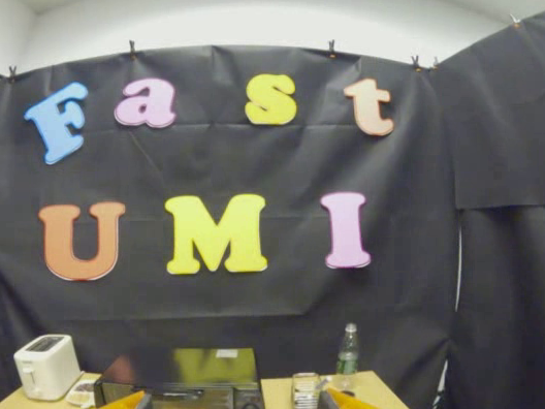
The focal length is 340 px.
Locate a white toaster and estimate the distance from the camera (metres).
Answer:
(44, 367), 0.628 metres

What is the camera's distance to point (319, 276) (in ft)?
3.786

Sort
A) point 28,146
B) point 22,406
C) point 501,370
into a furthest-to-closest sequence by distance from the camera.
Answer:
point 28,146, point 501,370, point 22,406

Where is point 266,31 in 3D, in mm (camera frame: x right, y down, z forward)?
(6, -940, 1366)

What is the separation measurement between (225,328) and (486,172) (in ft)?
3.819

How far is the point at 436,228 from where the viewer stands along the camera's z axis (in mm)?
1212

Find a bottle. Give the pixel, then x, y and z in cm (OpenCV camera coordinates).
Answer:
[348, 350], at (23.8, 47.5, 87.4)

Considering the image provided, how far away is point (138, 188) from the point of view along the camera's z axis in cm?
111.5

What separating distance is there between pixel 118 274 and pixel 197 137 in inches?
24.67

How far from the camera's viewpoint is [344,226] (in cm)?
120.2

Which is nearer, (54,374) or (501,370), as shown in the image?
(54,374)

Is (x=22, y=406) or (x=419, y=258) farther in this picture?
(x=419, y=258)

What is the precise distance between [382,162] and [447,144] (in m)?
0.355

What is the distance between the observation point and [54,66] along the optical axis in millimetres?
1086

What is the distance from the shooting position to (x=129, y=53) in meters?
1.185

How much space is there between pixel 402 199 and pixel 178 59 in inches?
43.12

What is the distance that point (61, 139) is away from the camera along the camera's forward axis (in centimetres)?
103.9

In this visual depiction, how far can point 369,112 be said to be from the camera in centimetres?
132.6

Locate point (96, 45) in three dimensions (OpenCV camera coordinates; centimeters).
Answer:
(-73.7, -87.4, 119.0)
